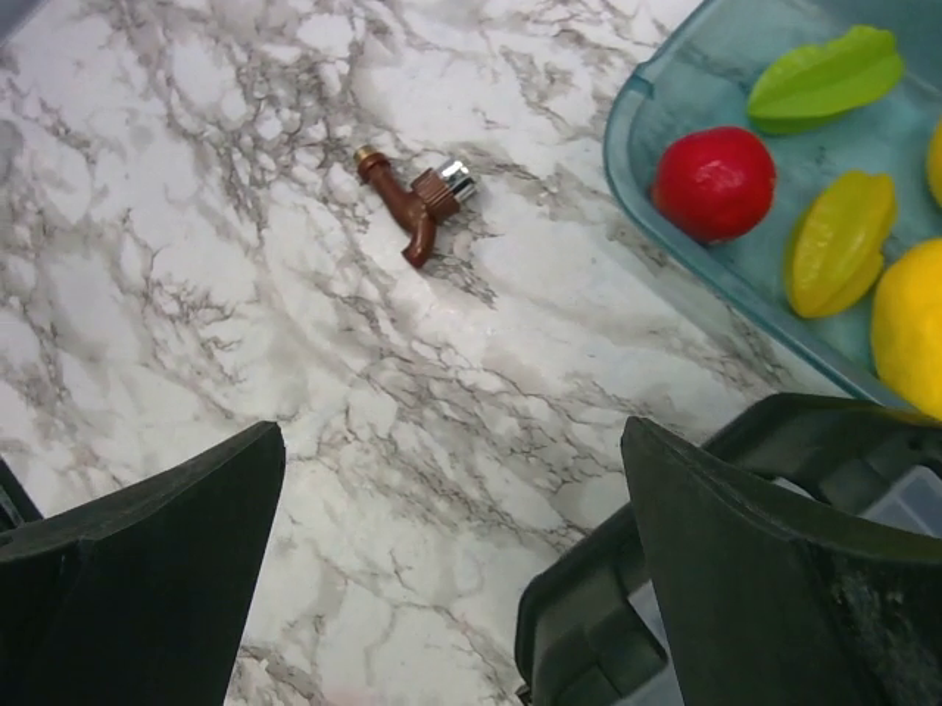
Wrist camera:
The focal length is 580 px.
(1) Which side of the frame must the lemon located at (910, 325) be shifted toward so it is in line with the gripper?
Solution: left
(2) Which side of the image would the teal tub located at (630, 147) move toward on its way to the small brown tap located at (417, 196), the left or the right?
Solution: left
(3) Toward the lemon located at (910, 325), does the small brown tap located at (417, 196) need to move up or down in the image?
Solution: down
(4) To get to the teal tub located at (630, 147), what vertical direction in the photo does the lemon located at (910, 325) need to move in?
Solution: up
